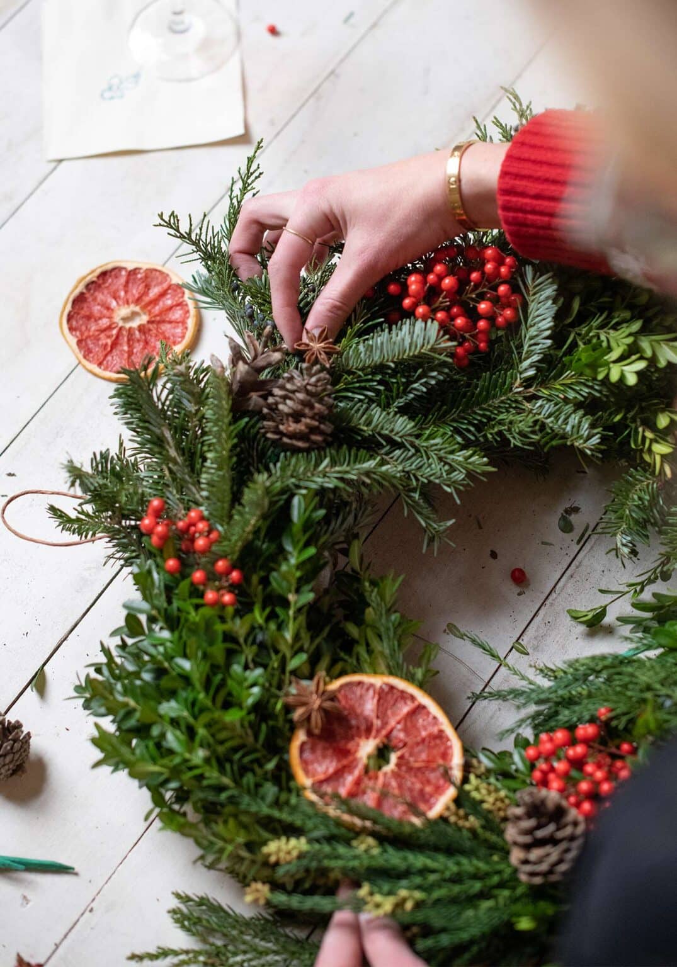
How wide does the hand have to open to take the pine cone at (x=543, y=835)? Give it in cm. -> 4.5 centimeters
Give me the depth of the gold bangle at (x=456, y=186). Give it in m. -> 0.747 meters
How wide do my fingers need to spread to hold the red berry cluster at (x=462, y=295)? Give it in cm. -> 9.0 centimeters
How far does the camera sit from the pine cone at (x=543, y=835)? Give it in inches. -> 24.9 inches
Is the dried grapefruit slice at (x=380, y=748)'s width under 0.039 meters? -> no
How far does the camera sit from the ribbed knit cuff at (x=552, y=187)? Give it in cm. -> 72.3 centimeters
